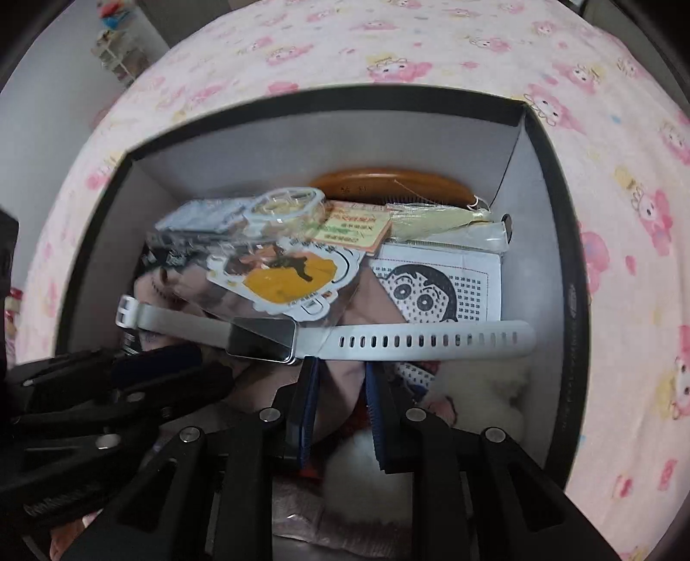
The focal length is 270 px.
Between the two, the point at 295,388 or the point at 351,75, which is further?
the point at 351,75

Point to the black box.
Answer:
(573, 302)

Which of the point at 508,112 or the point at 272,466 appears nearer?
the point at 272,466

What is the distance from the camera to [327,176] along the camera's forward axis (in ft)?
0.562

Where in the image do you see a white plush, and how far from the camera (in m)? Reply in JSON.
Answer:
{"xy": [475, 388], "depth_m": 0.091}

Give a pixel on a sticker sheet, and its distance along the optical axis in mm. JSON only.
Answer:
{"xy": [284, 276], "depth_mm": 135}

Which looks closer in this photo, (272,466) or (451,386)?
(272,466)

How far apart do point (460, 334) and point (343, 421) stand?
0.066 metres

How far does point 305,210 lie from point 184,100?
1.466 feet

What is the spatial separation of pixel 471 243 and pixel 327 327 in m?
0.095

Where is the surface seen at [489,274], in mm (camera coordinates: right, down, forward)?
(81, -11, 129)

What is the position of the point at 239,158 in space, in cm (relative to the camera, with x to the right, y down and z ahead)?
(-7.2, -9.8, 16.3)

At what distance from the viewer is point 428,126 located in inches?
4.51

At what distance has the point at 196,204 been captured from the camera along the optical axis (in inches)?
7.85

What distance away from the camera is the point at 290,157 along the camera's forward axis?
0.159 meters

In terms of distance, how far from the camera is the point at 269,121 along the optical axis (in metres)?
0.129

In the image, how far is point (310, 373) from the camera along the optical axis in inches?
4.11

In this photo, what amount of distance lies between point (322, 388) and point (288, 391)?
0.024 meters

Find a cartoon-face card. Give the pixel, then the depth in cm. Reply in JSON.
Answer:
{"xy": [435, 288], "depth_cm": 13.1}

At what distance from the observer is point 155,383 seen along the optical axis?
0.082 metres

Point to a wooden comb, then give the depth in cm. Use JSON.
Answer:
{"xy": [388, 184], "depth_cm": 16.0}

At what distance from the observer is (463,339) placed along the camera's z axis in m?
0.104
